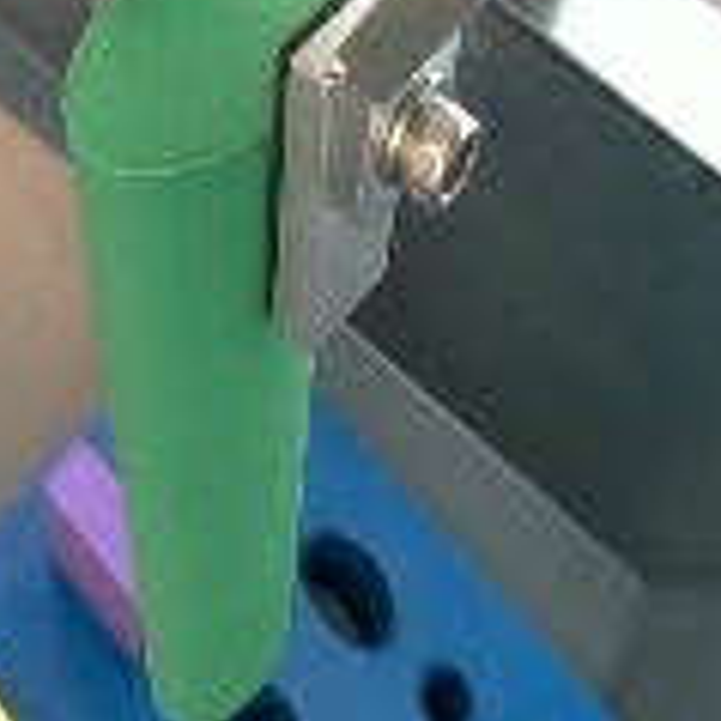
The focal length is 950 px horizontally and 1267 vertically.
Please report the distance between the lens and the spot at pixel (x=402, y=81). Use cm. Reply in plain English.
The camera is 11.0cm from the spot at pixel (x=402, y=81).
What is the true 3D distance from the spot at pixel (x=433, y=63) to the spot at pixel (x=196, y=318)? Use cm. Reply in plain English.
Looks like 4.2cm.
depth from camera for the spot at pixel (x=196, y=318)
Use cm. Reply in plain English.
Close to 13.0cm.
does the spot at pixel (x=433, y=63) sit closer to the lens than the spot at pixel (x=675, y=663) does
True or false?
True
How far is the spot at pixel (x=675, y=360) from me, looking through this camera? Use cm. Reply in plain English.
The depth is 43.4cm.
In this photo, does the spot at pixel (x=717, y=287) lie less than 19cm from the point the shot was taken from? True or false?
False
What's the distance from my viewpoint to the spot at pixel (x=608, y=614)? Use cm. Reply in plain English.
The spot at pixel (x=608, y=614) sits about 47.9cm away.
